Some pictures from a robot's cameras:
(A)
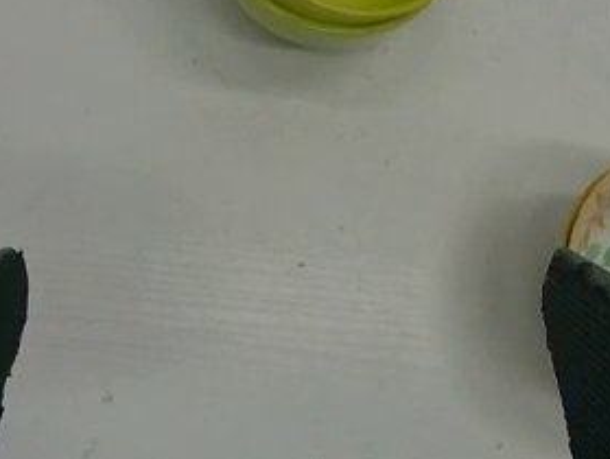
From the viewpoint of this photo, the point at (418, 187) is 0.408 meters away.
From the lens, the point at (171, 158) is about 0.380 meters away.
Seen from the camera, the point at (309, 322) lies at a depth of 0.380 meters.
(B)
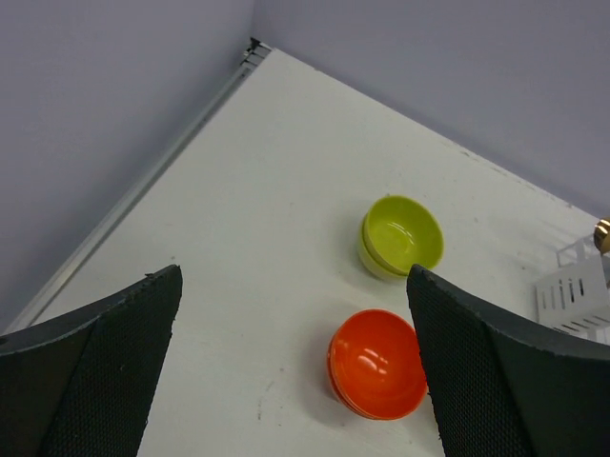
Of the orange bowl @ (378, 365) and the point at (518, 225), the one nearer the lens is the orange bowl @ (378, 365).
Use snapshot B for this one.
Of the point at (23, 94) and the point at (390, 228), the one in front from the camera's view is the point at (23, 94).
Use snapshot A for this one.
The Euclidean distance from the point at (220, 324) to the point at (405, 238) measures 0.096 meters.
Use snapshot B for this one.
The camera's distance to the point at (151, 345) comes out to 0.124 meters.
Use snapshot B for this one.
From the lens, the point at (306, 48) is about 0.705 meters away.
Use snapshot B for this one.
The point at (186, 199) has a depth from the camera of 0.509 meters.
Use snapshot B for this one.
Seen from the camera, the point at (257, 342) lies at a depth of 0.442 meters.
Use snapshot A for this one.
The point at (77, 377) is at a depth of 0.351 meters.
